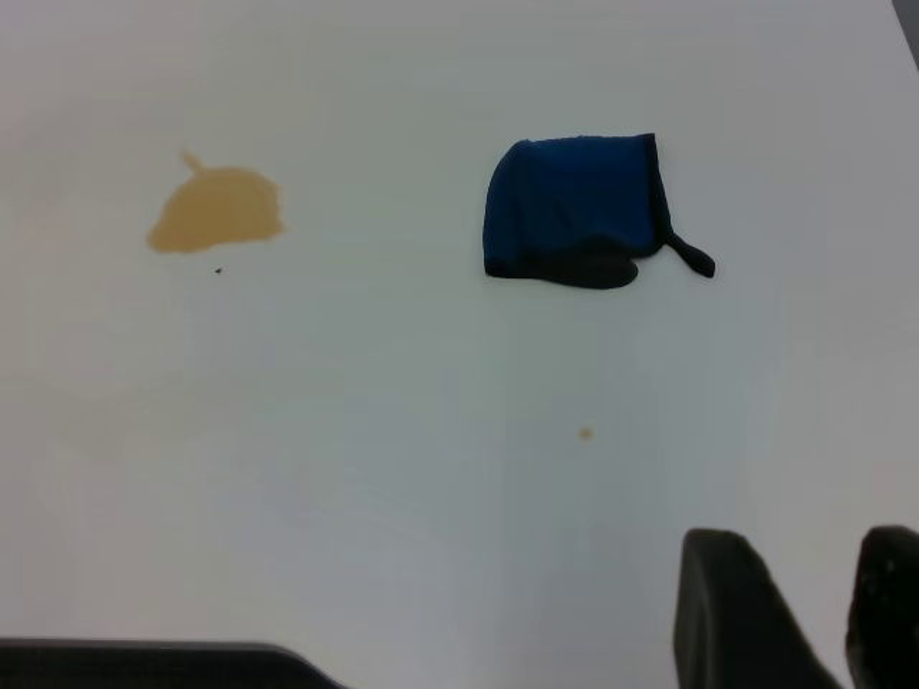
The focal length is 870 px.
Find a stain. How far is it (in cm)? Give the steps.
Pixel: (227, 204)
Edges: (168, 200), (282, 231)
Size in pixels = sqrt((282 - 168)^2 + (231 - 200)^2) = 118 px
Physical size: about 8.7 cm
Depth = focal length * physical size / size in pixels = 870 * 8.7 / 118 = 64.1 cm
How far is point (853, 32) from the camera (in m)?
0.695
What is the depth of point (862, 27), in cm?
69.8
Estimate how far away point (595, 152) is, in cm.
62.0
